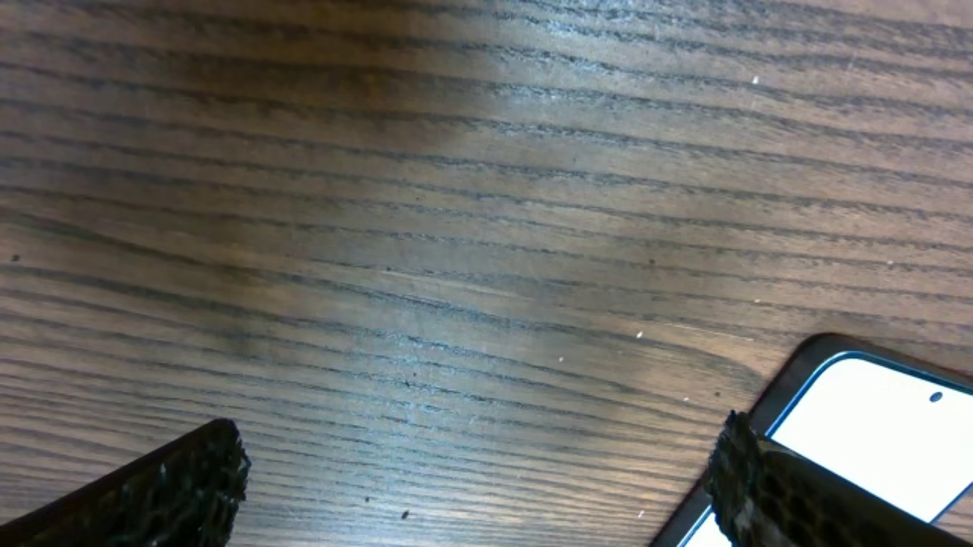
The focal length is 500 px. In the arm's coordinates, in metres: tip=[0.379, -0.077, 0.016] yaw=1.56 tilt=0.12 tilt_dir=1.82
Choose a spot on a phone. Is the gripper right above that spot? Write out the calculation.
Phone: pixel (859, 407)
Going straight down, the gripper lands at: (472, 377)
Offset right in the image: about 0.098 m
Offset up in the image: about -0.011 m
Image right, in the arm's axes = (cos(yaw), sin(yaw)) = (cos(1.56), sin(1.56)) = (0.011, 1.000)
Image up, in the arm's axes = (-sin(yaw), cos(yaw)) = (-1.000, 0.011)
Move = offset right * image right + offset up * image up = 0.098 * (0.011, 1.000) + (-0.011) * (-1.000, 0.011) = (0.012, 0.098) m
Goal = tip + move = (0.379, -0.077) + (0.012, 0.098) = (0.391, 0.021) m
Distance to move = sqrt(0.012^2 + 0.098^2) = 0.099 m
Lined up (within 0.02 m)? 0.099 >= 0.02, so no
